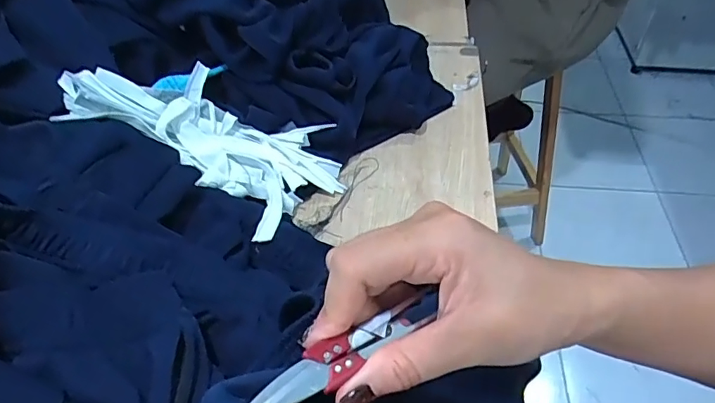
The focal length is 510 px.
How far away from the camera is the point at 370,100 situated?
0.574 metres

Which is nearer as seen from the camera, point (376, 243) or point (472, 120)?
point (376, 243)

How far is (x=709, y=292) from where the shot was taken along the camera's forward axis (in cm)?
28.6

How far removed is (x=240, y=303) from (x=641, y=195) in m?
1.541

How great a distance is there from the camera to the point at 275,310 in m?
0.383

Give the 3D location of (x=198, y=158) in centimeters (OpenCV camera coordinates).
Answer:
(-15.7, -4.3, 50.4)

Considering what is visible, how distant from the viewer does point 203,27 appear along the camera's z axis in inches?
20.91

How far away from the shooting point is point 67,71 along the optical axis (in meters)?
0.482

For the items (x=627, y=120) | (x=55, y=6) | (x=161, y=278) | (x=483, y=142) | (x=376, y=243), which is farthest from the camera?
(x=627, y=120)

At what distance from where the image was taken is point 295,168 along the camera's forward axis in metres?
0.534

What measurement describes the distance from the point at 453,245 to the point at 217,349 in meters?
0.212

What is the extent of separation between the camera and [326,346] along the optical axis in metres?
0.210

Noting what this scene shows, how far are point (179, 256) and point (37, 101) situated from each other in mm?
220

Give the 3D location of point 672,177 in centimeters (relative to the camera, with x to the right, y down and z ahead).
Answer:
(99.5, -7.4, 161.7)

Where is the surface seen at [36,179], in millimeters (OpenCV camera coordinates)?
(-242, -17, 386)

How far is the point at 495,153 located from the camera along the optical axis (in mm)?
1633

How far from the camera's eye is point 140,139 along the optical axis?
46.4 centimetres

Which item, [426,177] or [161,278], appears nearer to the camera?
[161,278]

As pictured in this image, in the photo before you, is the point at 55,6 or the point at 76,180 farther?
the point at 55,6

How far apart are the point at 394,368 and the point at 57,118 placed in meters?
0.401

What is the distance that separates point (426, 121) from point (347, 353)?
45.7 cm

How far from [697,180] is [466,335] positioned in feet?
5.706

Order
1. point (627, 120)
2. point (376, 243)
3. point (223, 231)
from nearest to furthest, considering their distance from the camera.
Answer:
point (376, 243), point (223, 231), point (627, 120)
